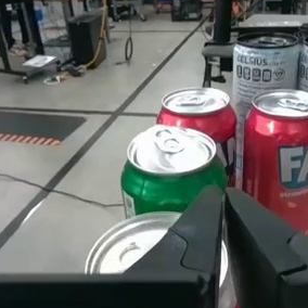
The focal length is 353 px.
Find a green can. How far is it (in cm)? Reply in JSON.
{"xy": [170, 167], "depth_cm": 19.0}
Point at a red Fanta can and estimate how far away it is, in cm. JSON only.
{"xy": [285, 171], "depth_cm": 25.6}
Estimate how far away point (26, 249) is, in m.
1.654
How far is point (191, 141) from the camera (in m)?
0.211
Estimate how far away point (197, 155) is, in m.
0.199
